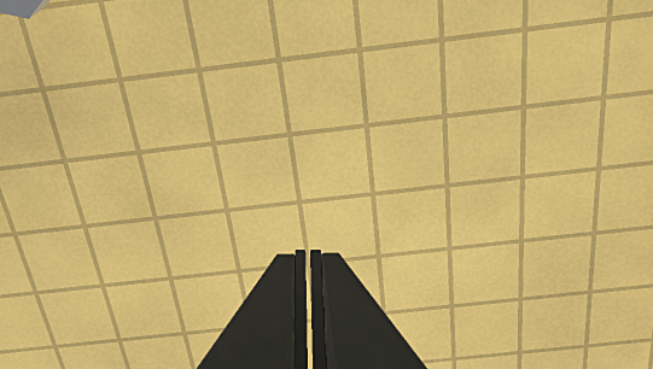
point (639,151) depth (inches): 6
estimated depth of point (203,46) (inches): 6
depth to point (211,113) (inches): 6
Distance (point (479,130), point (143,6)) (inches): 3
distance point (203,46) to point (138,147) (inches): 1
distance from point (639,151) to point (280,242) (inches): 3
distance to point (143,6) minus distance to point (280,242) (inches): -1
